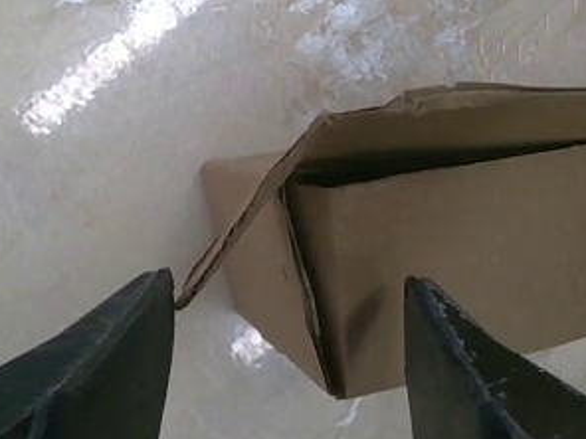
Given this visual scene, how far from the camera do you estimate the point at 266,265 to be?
0.196 meters

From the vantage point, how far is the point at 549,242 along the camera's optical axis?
174 millimetres

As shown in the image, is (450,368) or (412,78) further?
(412,78)

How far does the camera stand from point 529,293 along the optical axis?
0.176 metres

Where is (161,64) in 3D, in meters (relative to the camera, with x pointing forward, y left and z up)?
(0.249, 0.042, 0.050)

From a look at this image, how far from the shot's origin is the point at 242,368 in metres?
0.259

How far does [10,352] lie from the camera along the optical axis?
241mm

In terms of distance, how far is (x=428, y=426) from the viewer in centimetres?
11.1

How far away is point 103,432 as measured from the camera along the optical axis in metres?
0.101

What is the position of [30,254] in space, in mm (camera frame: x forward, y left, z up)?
(242, 80, -10)

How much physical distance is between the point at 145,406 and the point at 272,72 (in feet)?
0.514

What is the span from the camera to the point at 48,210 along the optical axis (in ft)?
0.796

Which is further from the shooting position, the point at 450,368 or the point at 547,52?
the point at 547,52

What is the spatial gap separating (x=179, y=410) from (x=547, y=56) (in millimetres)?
183

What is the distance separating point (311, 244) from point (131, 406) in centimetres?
5.9

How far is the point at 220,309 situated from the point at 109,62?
0.087 m

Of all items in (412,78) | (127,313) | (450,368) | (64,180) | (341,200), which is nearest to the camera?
(450,368)

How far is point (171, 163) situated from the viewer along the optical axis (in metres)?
0.251

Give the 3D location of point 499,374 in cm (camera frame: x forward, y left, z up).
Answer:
(9.4, -2.5, -1.9)

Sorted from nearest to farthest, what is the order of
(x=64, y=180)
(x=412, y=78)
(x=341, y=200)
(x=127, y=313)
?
(x=127, y=313)
(x=341, y=200)
(x=64, y=180)
(x=412, y=78)

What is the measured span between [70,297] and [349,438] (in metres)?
0.105

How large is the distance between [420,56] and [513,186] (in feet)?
0.377

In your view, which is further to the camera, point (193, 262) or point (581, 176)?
point (193, 262)
